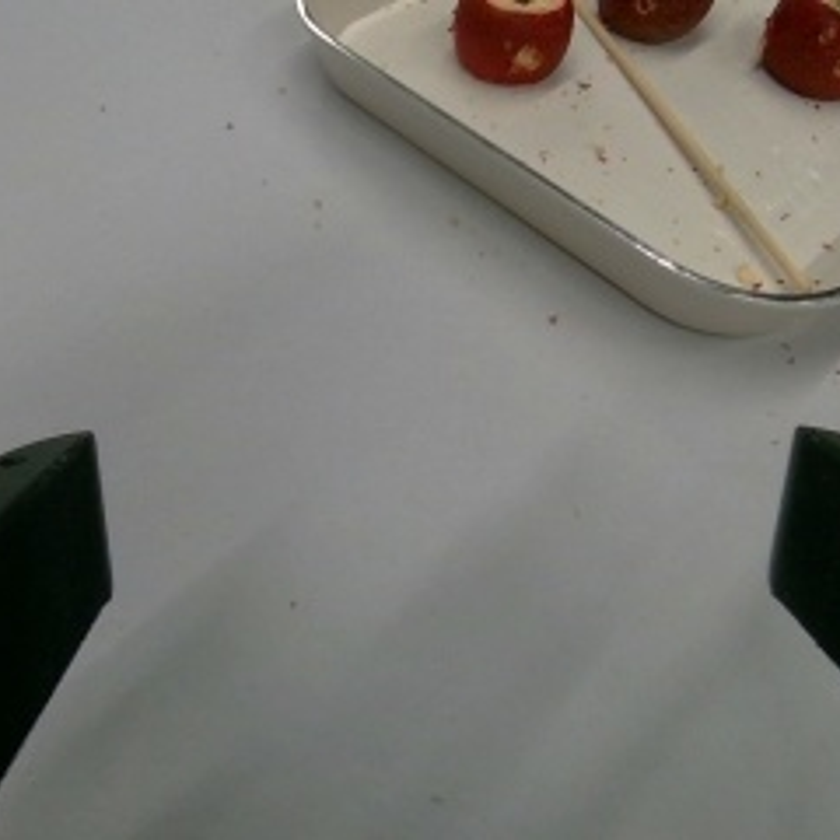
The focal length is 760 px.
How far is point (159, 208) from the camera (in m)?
0.168
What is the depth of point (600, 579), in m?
0.126
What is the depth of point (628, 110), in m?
0.187
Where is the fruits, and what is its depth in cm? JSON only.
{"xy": [512, 40], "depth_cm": 18.0}
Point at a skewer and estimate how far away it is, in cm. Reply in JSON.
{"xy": [701, 162], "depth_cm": 17.6}
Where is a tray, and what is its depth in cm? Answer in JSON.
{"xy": [670, 292], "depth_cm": 14.3}
